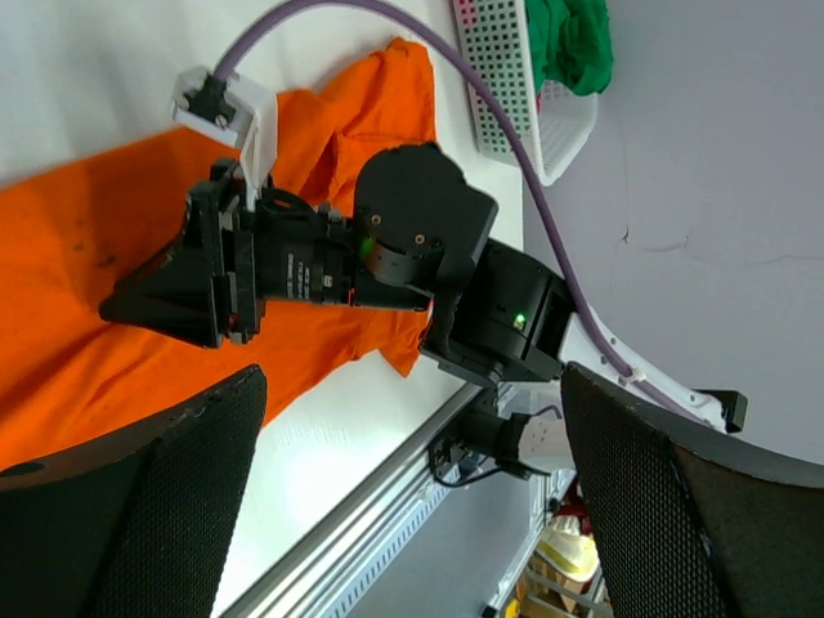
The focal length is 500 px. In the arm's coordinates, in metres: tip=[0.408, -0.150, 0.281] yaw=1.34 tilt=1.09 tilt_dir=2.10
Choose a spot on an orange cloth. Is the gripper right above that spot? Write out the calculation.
Orange cloth: at (81, 376)
Going straight down, the gripper lands at: (58, 289)
Gap right in the picture ~ 0.004 m
Gap up in the picture ~ -0.058 m
Picture right, in the arm's axes = (cos(yaw), sin(yaw)) = (cos(1.34), sin(1.34)) = (0.229, 0.973)
Picture up, in the arm's axes = (-sin(yaw), cos(yaw)) = (-0.973, 0.229)
Move = gap right * picture right + gap up * picture up = 0.004 * (0.229, 0.973) + (-0.058) * (-0.973, 0.229) = (0.057, -0.009) m
New position = tip + move = (0.408, -0.150) + (0.057, -0.009) = (0.465, -0.159) m
Distance to move = sqrt(0.057**2 + (-0.009)**2) = 0.058 m
Lined up (within 0.02 m)? 0.058 >= 0.02, so no
